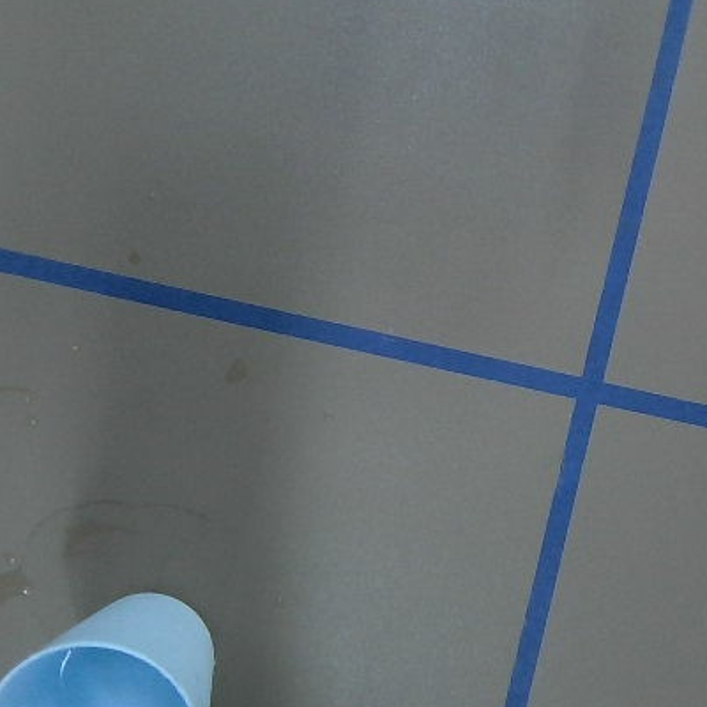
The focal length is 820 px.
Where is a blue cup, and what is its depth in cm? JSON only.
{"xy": [114, 699], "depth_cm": 34.9}
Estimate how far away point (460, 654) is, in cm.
36.7
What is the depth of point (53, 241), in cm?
35.0
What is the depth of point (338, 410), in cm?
35.9
